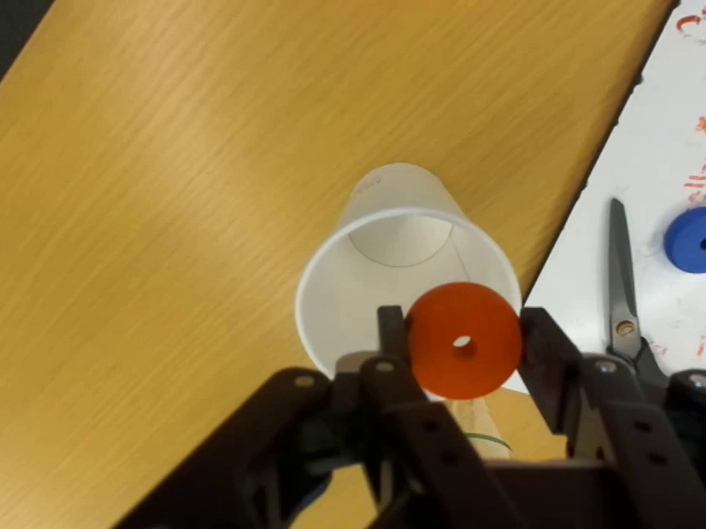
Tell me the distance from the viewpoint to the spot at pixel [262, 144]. 29.1 centimeters
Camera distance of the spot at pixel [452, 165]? 29.0 centimeters
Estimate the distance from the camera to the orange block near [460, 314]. 16.4 centimeters
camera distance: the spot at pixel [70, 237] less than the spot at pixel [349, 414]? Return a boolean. False
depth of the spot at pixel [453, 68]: 26.8 centimeters
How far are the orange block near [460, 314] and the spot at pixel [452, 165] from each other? 14.5 centimeters
